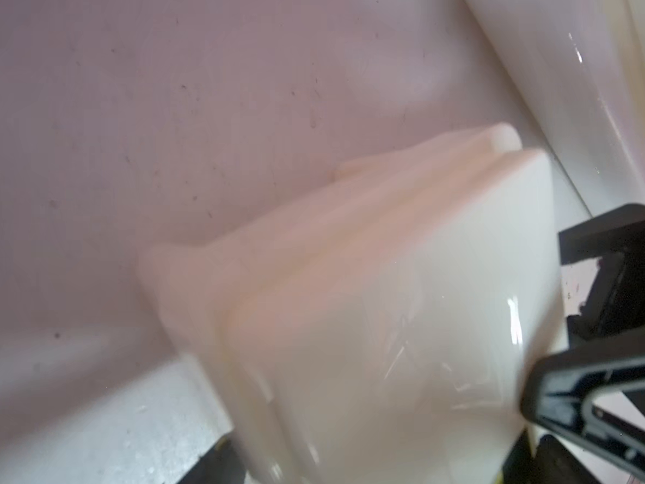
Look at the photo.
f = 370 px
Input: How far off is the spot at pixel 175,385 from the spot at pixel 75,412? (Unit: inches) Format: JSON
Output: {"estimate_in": 0.9}
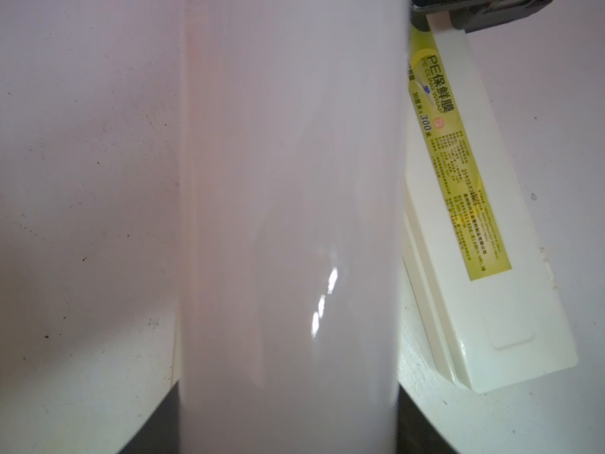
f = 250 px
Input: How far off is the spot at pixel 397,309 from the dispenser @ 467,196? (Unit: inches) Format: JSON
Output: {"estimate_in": 3.5}
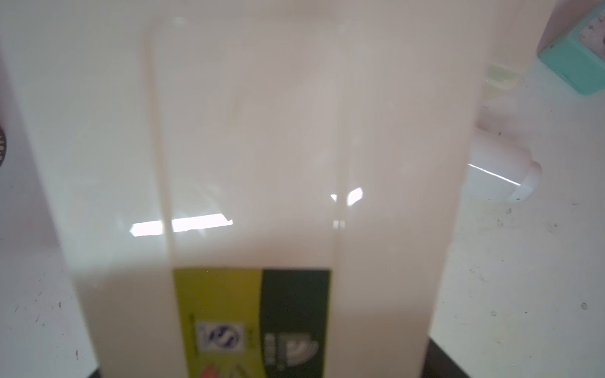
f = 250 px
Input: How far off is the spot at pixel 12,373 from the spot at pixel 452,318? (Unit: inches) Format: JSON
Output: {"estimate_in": 21.8}
